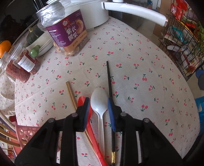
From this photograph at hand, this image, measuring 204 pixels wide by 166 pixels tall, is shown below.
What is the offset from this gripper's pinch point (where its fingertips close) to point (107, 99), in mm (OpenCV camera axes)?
(17, 1, 12)

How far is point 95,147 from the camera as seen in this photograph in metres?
0.108

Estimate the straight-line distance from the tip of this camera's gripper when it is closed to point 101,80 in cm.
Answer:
5.2

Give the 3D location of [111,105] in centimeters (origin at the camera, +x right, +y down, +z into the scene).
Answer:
(1.7, 3.3, 9.9)

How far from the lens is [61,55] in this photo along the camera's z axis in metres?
0.220

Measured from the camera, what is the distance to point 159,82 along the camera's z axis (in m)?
0.143

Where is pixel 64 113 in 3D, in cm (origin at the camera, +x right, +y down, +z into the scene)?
(-7.6, 7.3, 14.9)

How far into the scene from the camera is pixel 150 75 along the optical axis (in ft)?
0.506

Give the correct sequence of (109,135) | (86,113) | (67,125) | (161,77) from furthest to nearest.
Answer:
(161,77), (109,135), (86,113), (67,125)

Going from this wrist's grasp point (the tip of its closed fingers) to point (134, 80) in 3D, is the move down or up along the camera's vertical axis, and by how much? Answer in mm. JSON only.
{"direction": "up", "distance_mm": 34}

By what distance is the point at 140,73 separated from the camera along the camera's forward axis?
0.161 metres

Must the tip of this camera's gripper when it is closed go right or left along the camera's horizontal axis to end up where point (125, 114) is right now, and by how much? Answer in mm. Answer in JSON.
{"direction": "right", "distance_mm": 30}

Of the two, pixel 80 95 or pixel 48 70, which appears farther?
pixel 48 70

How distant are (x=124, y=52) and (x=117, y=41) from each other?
0.050 meters

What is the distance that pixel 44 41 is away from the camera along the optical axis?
19.8 centimetres

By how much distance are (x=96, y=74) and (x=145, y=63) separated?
0.127 meters

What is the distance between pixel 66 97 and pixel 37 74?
0.157m

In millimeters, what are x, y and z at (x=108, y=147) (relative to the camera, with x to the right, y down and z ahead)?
(20, 128, 108)

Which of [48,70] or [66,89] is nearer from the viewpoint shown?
[66,89]

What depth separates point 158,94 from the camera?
0.133 m

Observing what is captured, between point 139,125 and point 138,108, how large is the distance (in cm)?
7.5

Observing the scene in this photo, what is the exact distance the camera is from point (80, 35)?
18.5cm

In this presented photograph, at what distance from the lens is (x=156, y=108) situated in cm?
12.2

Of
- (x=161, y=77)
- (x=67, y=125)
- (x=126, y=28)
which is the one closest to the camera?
(x=67, y=125)

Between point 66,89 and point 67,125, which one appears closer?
point 67,125

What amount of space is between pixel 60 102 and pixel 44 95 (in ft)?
0.194

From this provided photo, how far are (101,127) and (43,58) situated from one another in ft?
0.956
